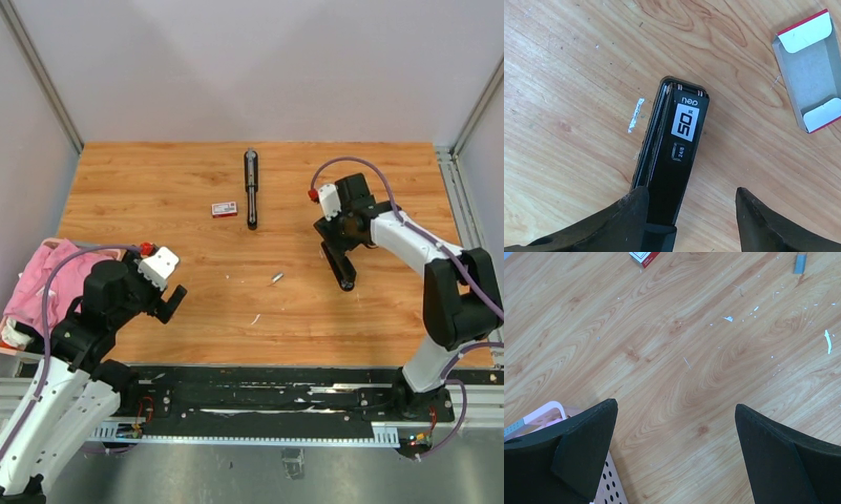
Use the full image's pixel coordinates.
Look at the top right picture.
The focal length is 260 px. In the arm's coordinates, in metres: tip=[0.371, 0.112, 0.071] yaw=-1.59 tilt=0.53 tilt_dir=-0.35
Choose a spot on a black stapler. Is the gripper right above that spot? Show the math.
Black stapler: pixel (680, 144)
Where the gripper would land: (686, 179)
Offset right in the picture ≈ -0.002 m
Offset up in the picture ≈ 0.022 m
Picture right, in the arm's axes = (cos(yaw), sin(yaw)) = (cos(-1.59), sin(-1.59)) = (-0.019, -1.000)
Picture up, in the arm's axes = (-sin(yaw), cos(yaw)) = (1.000, -0.019)
Move = offset right × picture right + offset up × picture up = -0.002 × (-0.019, -1.000) + 0.022 × (1.000, -0.019) = (0.022, 0.002) m
New position = tip + move = (0.371, 0.112) + (0.022, 0.002) = (0.393, 0.114) m
Distance to move = √(0.022² + 0.002²) = 0.022 m
Lined up (within 0.02 m)? 0.022 ≥ 0.02, so no
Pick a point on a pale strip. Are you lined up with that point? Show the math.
Pale strip: pixel (635, 114)
Where the gripper would land: (686, 179)
Offset right in the picture ≈ -0.031 m
Offset up in the picture ≈ 0.035 m
Picture right, in the arm's axes = (cos(yaw), sin(yaw)) = (cos(-1.59), sin(-1.59)) = (-0.019, -1.000)
Picture up, in the arm's axes = (-sin(yaw), cos(yaw)) = (1.000, -0.019)
Move = offset right × picture right + offset up × picture up = -0.031 × (-0.019, -1.000) + 0.035 × (1.000, -0.019) = (0.036, 0.030) m
New position = tip + move = (0.371, 0.112) + (0.036, 0.030) = (0.407, 0.142) m
Distance to move = √(0.036² + 0.030²) = 0.047 m
Lined up (within 0.02 m)? 0.047 ≥ 0.02, so no
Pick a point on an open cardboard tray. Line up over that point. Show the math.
Open cardboard tray: pixel (812, 69)
Where the gripper would land: (686, 179)
Offset right in the picture ≈ 0.097 m
Offset up in the picture ≈ 0.065 m
Picture right, in the arm's axes = (cos(yaw), sin(yaw)) = (cos(-1.59), sin(-1.59)) = (-0.019, -1.000)
Picture up, in the arm's axes = (-sin(yaw), cos(yaw)) = (1.000, -0.019)
Move = offset right × picture right + offset up × picture up = 0.097 × (-0.019, -1.000) + 0.065 × (1.000, -0.019) = (0.063, -0.098) m
New position = tip + move = (0.371, 0.112) + (0.063, -0.098) = (0.434, 0.014) m
Distance to move = √(0.063² + (-0.098)²) = 0.117 m
Lined up to begin with (within 0.02 m)? 0.117 ≥ 0.02, so no
